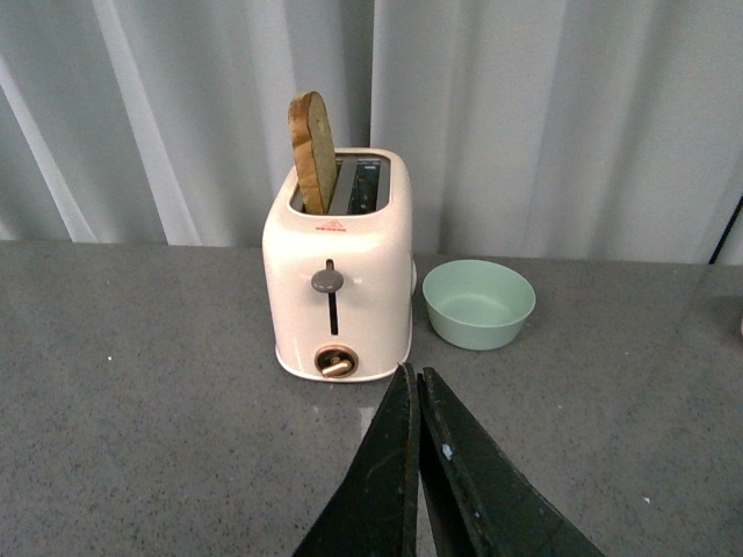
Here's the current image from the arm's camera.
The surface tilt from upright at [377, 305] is 1 degree.
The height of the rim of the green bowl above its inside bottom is 4.5 centimeters.
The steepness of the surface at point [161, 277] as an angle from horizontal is 0 degrees.
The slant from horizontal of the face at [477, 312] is 7 degrees.
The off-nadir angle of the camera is 58 degrees.
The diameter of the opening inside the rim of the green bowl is 11.9 centimeters.
